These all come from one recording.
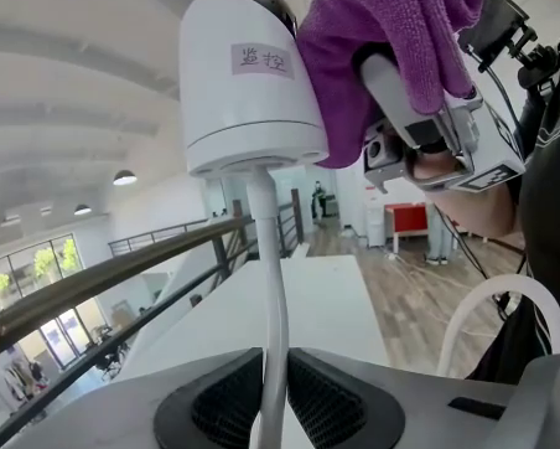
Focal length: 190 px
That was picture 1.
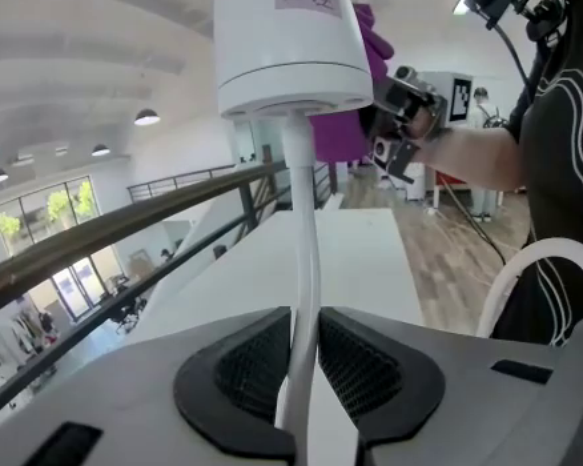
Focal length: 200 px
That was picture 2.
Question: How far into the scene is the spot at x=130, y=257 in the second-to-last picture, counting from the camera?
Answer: 55 centimeters

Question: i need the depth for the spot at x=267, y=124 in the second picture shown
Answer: 574 centimeters

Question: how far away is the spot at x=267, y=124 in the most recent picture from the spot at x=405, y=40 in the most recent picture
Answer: 442 centimeters

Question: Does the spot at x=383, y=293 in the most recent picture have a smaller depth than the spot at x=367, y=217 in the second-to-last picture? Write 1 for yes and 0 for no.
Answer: 1

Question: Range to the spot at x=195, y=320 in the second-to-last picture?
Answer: 57 centimeters

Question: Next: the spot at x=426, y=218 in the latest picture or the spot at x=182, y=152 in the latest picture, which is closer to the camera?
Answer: The spot at x=426, y=218 in the latest picture

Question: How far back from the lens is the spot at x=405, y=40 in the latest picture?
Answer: 234 centimeters

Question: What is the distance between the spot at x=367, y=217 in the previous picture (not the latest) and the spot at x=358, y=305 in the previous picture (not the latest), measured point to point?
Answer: 351 centimeters

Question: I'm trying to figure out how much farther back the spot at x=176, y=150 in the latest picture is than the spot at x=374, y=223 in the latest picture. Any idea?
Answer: 449 centimeters

